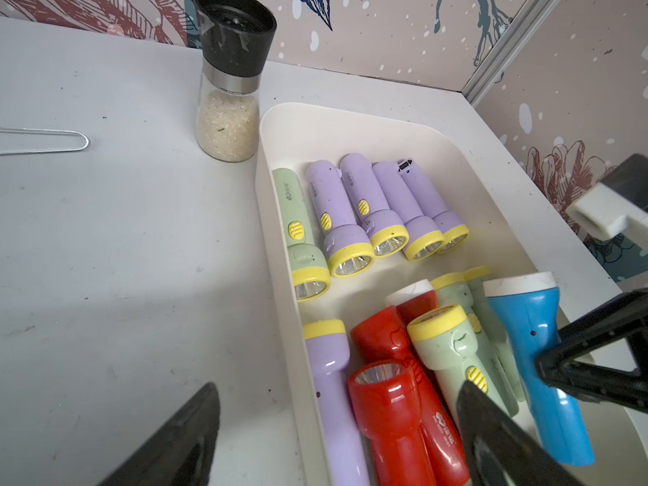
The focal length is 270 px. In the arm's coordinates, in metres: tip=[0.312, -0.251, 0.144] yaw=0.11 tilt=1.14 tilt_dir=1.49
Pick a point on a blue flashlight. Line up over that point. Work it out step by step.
Blue flashlight: pixel (527, 320)
Spot straight below the gripper: (268, 423)
Error right in the picture ≈ 0.151 m
Error up in the picture ≈ 0.053 m
Picture right, in the arm's axes = (cos(yaw), sin(yaw)) = (cos(0.11), sin(0.11)) = (0.994, 0.110)
Picture up, in the arm's axes = (-sin(yaw), cos(yaw)) = (-0.110, 0.994)
Move = error right × picture right + error up × picture up = 0.151 × (0.994, 0.110) + 0.053 × (-0.110, 0.994) = (0.144, 0.069) m
New position = tip + move = (0.312, -0.251) + (0.144, 0.069) = (0.456, -0.182) m
Length of the move = √(0.144² + 0.069²) = 0.160 m
Lined up before the move (within 0.02 m)? 0.160 ≥ 0.02, so no
